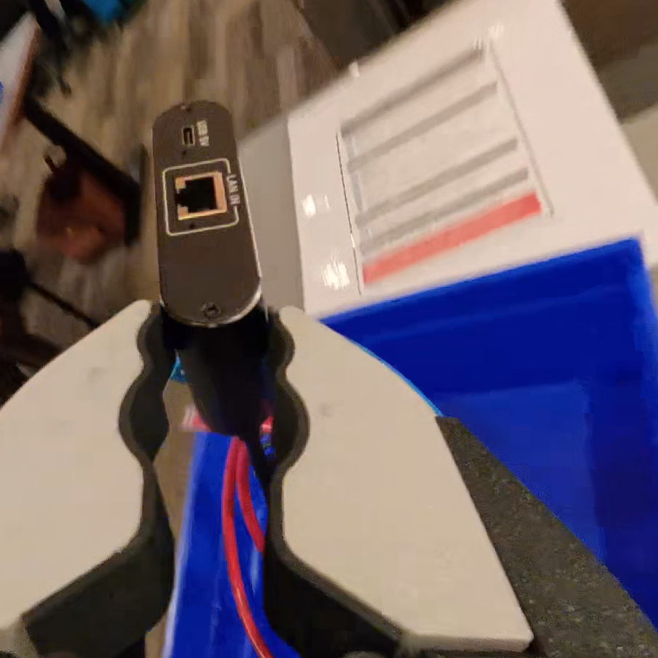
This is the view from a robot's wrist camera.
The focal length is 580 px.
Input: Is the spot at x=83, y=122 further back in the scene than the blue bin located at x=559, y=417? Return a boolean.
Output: True
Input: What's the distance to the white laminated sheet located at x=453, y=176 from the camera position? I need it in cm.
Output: 43.7 cm
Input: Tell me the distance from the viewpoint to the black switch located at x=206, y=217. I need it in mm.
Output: 132 mm
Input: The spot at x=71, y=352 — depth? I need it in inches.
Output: 3.9 in
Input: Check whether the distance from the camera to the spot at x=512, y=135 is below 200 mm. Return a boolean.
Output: False
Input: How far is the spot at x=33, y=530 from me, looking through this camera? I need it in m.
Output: 0.067 m
